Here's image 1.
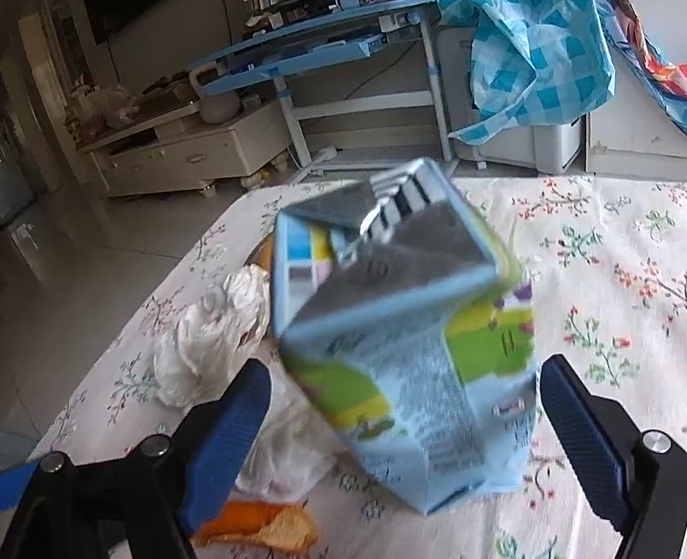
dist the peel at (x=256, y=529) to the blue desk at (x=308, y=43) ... 1055 mm
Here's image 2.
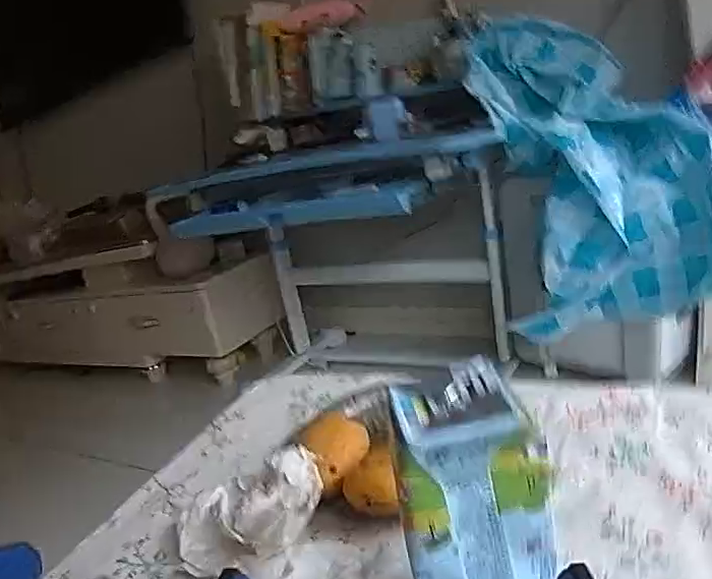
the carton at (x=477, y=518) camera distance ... 226 mm
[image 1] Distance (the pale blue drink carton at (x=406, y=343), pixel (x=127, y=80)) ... 2661 mm
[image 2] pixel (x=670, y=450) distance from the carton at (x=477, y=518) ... 196 mm
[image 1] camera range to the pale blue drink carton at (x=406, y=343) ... 85 mm
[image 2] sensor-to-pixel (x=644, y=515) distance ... 301 mm
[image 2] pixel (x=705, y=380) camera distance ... 1198 mm
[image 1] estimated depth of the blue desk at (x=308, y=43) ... 918 mm
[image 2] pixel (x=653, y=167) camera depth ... 1066 mm
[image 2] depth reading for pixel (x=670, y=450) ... 350 mm
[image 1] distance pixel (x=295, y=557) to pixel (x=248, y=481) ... 43 mm
